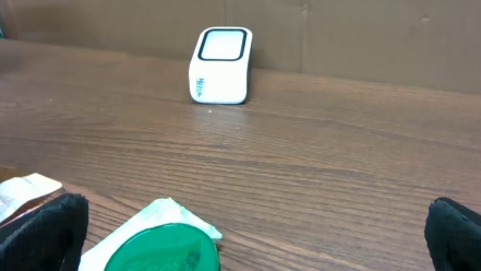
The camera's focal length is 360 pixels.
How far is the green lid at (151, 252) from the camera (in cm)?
21.6
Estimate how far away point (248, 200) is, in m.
0.360
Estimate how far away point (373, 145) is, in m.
0.440
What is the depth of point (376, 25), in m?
0.577
